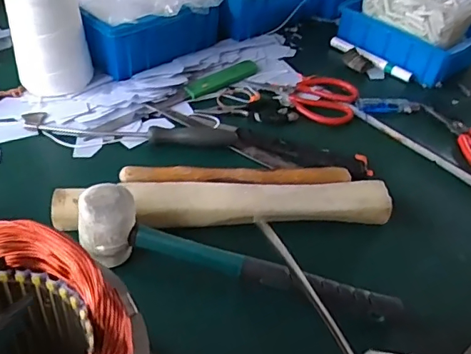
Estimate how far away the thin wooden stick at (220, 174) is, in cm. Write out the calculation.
Endpoints: (119, 174), (350, 176)
Actual size ≈ 25.3 cm
Size in pixels = √((350 - 119)² + (176 - 174)²) = 231 px
Focal length ≈ 490 px
Distance from the camera = focal length × actual size / size in pixels = 490 × 25.3 / 231 = 53.7 cm
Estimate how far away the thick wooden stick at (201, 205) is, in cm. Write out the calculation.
Endpoints: (50, 207), (392, 199)
Actual size ≈ 34.5 cm
Size in pixels = √((392 - 50)² + (207 - 199)²) = 342 px
Distance from the camera = focal length × actual size / size in pixels = 490 × 34.5 / 342 = 49.4 cm
